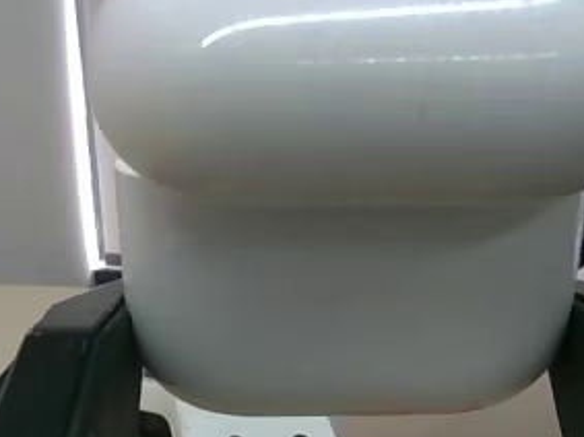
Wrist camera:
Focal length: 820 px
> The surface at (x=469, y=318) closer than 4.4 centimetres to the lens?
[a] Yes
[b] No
b
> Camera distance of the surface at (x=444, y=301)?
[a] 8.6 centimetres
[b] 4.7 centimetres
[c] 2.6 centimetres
a
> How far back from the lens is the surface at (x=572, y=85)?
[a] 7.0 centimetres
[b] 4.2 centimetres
a
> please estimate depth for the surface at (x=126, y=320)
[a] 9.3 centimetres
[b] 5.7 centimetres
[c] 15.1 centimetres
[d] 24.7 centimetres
a
